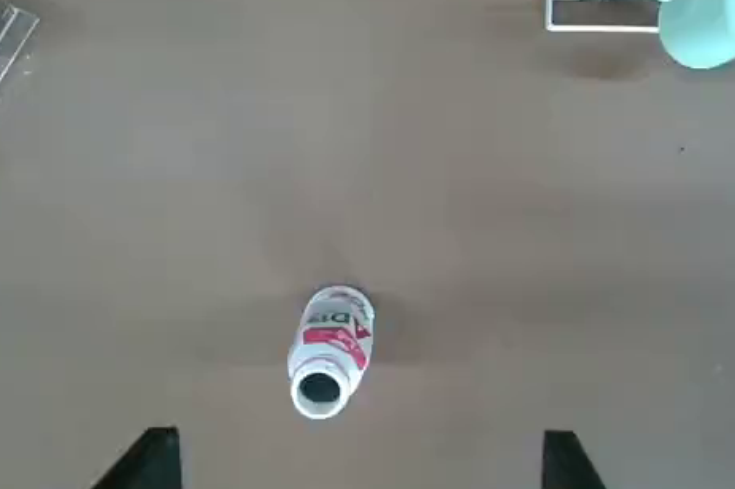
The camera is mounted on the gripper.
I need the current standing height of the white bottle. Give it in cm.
Its top is 19.0 centimeters up.
